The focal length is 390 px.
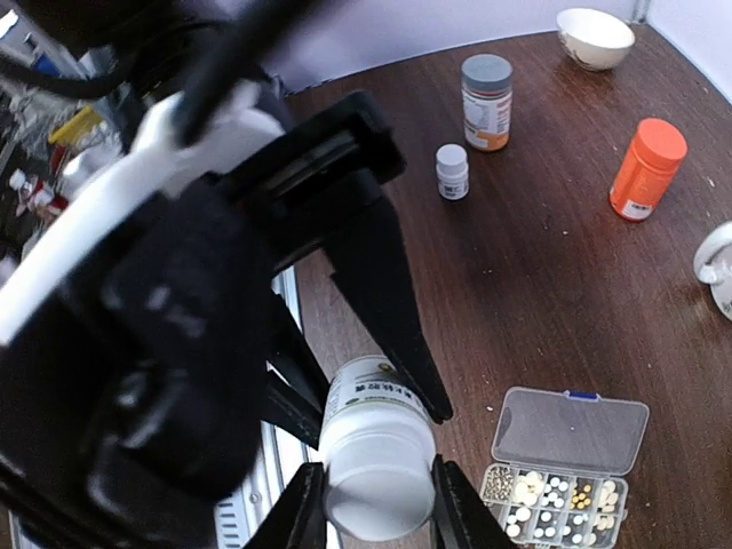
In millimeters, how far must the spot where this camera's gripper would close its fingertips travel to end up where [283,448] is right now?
282

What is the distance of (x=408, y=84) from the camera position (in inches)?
20.33

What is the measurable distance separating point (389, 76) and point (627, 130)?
1.147ft

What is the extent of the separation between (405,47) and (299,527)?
683mm

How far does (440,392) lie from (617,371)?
27.3 centimetres

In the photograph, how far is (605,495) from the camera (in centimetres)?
24.9

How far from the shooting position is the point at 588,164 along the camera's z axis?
0.40m

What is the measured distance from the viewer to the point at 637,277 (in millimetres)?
330

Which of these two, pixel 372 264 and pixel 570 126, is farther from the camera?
pixel 570 126

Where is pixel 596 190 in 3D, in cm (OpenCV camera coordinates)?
(25.3, -9.2, 38.1)

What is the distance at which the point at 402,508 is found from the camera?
82mm

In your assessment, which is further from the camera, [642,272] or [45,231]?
[45,231]

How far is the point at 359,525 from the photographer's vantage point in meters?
0.08

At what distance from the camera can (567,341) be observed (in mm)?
324

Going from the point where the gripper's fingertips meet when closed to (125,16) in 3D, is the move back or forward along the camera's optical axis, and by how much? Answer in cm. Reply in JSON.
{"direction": "back", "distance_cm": 1.8}

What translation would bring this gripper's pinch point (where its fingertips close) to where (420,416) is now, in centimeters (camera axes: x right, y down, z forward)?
(1.2, -1.3, 1.3)

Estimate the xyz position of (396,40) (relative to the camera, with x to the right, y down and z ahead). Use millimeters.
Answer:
(41, -388, 572)

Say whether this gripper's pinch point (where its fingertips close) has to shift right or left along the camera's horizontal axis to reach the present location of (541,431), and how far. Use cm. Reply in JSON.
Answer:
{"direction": "right", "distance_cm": 14.5}

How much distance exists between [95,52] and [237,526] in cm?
38.9

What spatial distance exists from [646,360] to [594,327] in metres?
0.06

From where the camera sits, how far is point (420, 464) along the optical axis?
0.278ft

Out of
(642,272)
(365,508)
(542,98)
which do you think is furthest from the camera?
(542,98)

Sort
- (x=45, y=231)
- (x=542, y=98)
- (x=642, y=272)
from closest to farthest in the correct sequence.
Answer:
(x=642, y=272)
(x=542, y=98)
(x=45, y=231)

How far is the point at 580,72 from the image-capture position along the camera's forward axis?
1.527 feet

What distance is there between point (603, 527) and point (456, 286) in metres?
0.27

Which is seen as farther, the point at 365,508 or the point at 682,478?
the point at 682,478

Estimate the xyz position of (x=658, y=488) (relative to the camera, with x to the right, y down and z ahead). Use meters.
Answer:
(0.256, 0.194, 0.242)
